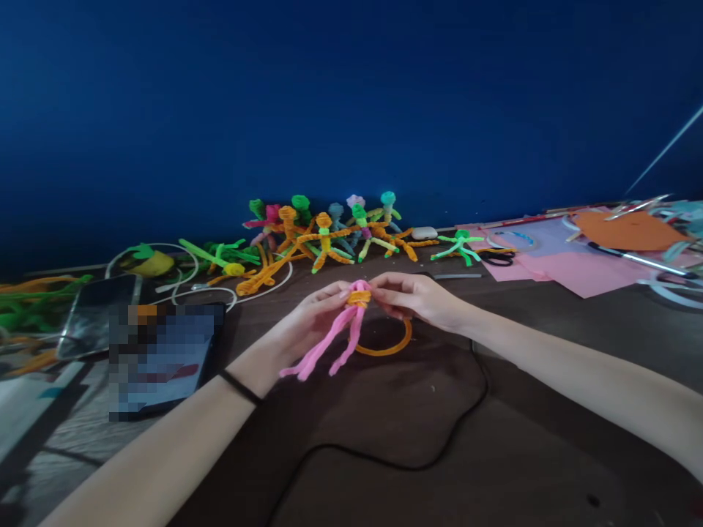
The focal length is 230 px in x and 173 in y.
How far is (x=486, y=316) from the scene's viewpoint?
0.701ft

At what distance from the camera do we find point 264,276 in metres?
0.397

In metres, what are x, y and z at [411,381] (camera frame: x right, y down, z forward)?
(0.066, 0.169, 0.243)

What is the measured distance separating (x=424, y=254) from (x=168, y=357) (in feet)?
1.341

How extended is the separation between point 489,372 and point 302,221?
0.407 meters

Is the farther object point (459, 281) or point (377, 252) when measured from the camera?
point (377, 252)

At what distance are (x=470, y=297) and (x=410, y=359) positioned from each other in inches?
6.08

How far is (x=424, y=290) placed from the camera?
23.6 centimetres

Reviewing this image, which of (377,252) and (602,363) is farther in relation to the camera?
(377,252)

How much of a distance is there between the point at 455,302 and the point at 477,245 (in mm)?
274

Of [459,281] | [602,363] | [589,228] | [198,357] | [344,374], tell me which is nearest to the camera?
[602,363]

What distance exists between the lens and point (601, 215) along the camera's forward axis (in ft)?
1.400

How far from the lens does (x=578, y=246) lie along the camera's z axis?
391 mm

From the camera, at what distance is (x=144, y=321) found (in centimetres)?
34.6

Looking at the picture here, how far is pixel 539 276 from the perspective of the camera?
1.130 ft

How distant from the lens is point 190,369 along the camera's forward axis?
0.928 feet

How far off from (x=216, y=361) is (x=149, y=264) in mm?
266

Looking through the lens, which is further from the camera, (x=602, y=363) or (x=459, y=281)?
(x=459, y=281)

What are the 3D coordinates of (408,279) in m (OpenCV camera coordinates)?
(0.063, 0.024, 0.250)

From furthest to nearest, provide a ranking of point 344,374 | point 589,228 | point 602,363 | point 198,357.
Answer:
point 589,228
point 198,357
point 344,374
point 602,363

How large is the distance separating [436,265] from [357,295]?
0.225 m

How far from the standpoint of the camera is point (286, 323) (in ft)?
0.794

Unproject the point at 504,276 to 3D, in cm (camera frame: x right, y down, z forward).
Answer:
(25.1, 2.8, 35.6)
